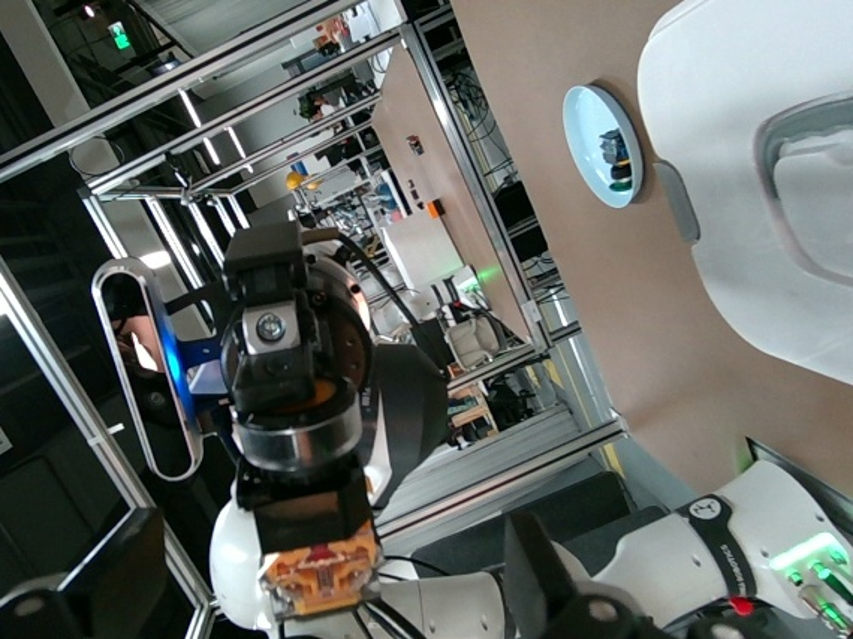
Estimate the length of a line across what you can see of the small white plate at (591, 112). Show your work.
True size ≈ 17.5 cm
Opposite edges: (581, 86), (626, 205)
Size in pixels = √((626 − 581)² + (205 − 86)²) = 127 px
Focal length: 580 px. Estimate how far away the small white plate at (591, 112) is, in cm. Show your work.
Depth = focal length × true size / size in pixels = 580 × 17.5 / 127 = 79.9 cm
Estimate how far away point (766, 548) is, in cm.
71.4
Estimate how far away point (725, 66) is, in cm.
31.0
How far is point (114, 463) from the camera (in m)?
1.378
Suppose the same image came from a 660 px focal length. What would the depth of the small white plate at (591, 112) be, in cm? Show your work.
Depth = focal length × true size / size in pixels = 660 × 17.5 / 127 = 90.9 cm
